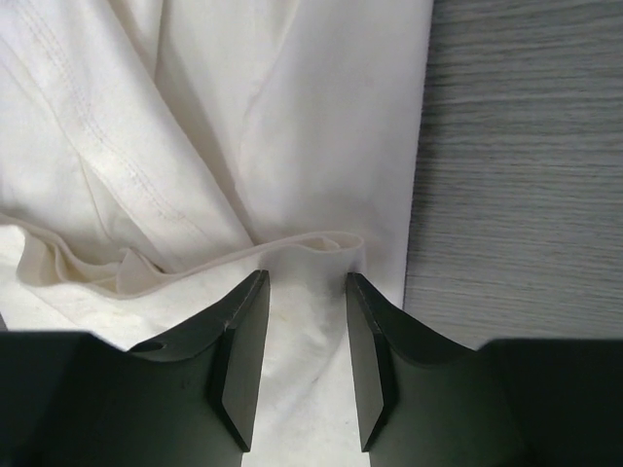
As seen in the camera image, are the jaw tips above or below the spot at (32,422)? The jaw tips appear above the spot at (32,422) in the camera image.
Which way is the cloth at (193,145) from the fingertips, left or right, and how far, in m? Should be 0.043 m left.
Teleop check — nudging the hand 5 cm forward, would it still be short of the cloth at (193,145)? No.
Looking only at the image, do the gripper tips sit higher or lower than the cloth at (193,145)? The gripper tips are lower in the image.
